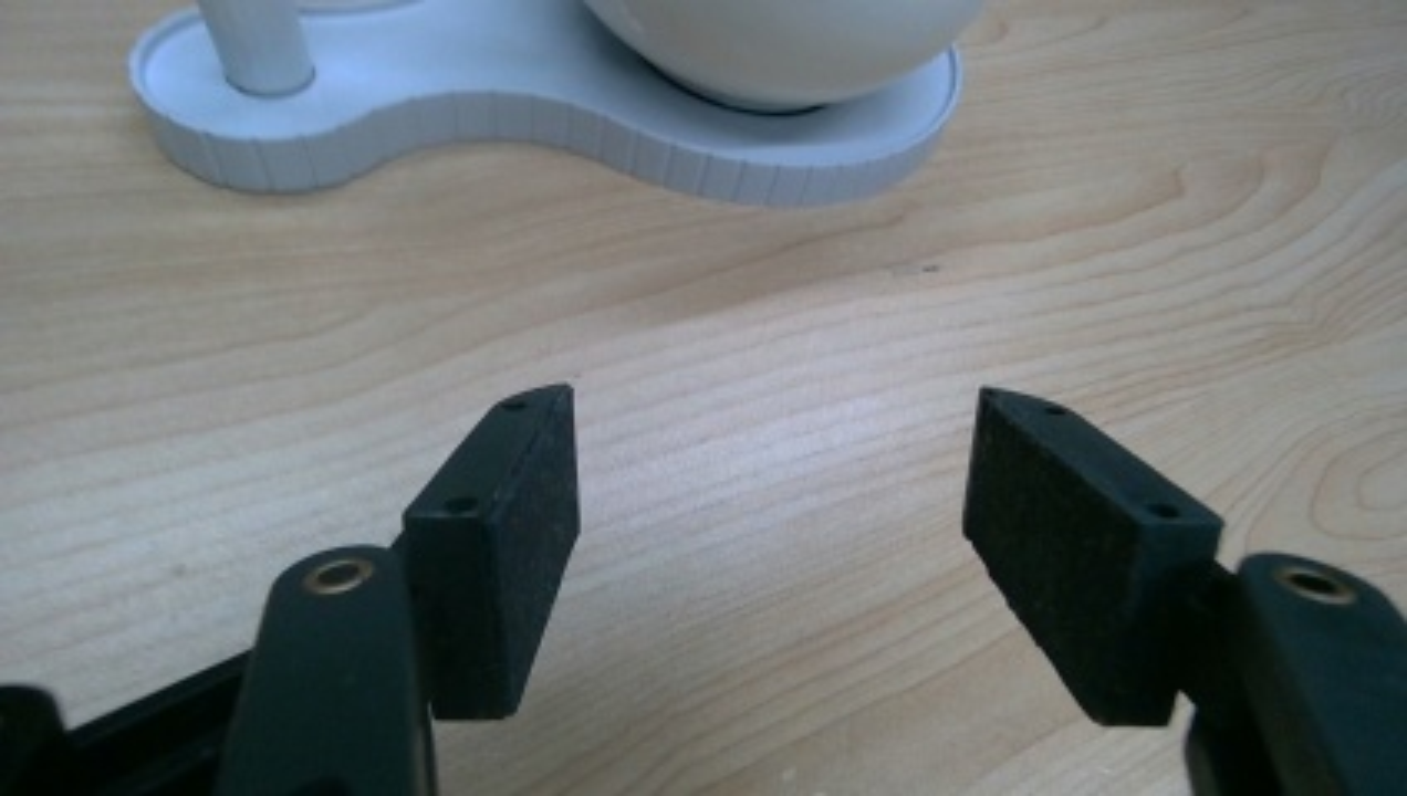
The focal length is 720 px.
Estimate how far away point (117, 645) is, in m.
0.120
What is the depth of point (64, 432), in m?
0.136
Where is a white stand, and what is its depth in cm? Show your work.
Position in the image: (436, 71)
Opposite edges: (136, 88), (949, 110)
Size in the image = sqrt((949 - 136)^2 + (110 - 88)^2) = 813 px
True size ≈ 22.6 cm
Distance = focal length * true size / size in the image = 720 * 22.6 / 813 = 20.0 cm
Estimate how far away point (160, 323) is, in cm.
15.2
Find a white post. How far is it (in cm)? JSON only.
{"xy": [250, 54], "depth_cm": 16.9}
